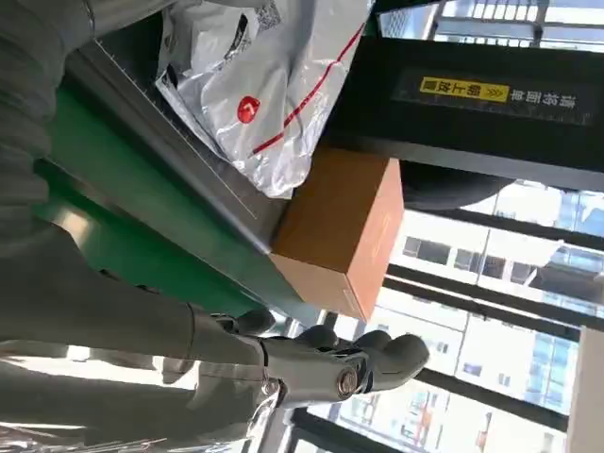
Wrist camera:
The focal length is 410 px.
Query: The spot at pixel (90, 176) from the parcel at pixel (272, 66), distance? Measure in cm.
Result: 15.3
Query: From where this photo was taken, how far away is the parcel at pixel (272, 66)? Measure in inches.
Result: 12.4
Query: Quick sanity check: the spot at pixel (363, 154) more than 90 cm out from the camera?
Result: No.
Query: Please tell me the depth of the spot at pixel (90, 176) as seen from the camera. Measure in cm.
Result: 27.5
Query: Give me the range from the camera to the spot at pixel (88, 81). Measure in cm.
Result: 22.5
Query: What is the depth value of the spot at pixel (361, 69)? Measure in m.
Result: 0.513
